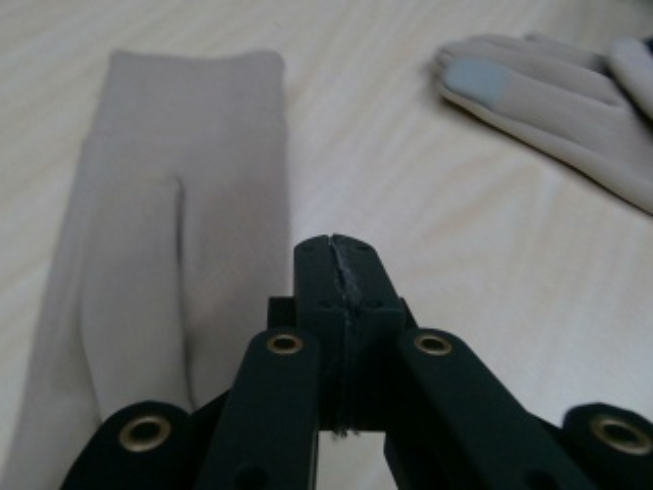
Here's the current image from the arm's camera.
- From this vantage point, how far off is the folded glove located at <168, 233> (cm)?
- About 17.2 centimeters.
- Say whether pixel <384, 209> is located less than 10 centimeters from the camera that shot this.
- No.
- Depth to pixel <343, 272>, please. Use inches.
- About 3.6 inches.
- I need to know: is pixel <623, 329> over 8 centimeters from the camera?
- Yes.
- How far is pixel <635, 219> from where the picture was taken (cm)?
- About 19.7 centimeters.
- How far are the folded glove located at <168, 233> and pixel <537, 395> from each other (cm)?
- About 14.6 centimeters.
